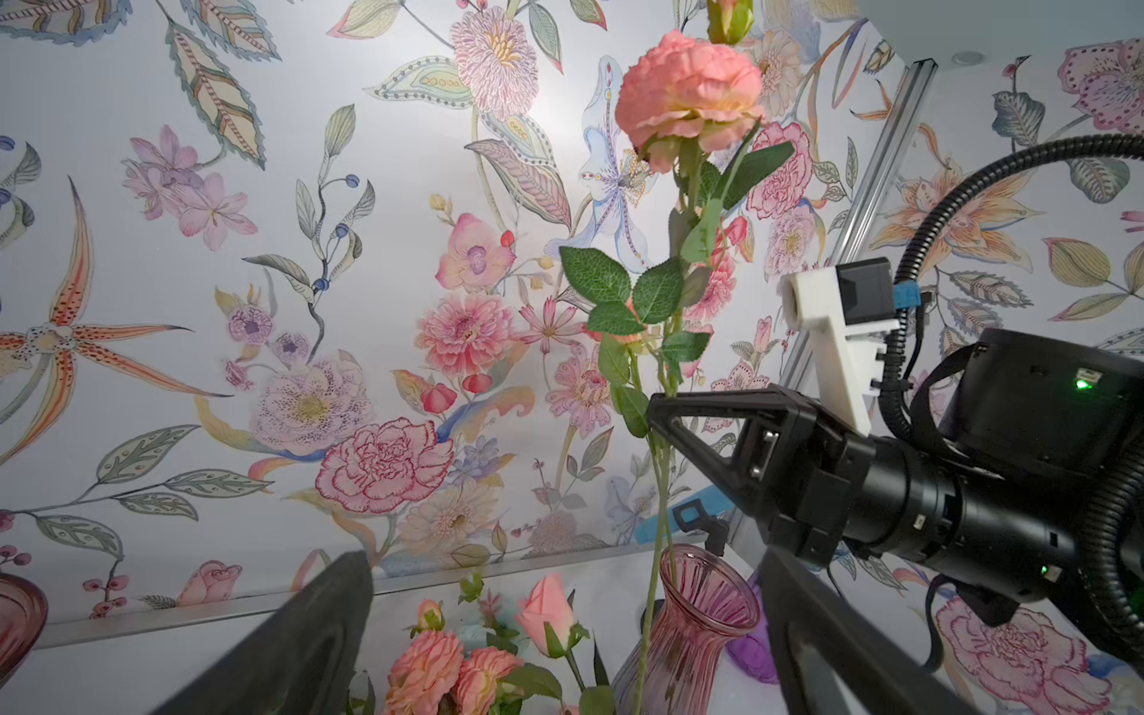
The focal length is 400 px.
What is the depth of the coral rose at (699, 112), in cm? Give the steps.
Physical span ≈ 6.1 cm
Edge pixels: (645, 55), (730, 145)
Apparent span = sqrt((730 - 645)^2 + (145 - 55)^2) = 124 px
Distance from the camera = focal length * physical span / apparent span = 400 * 6.1 / 124 = 19.7 cm
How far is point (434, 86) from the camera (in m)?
0.412
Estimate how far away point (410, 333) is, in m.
0.478
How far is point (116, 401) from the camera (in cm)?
37.6
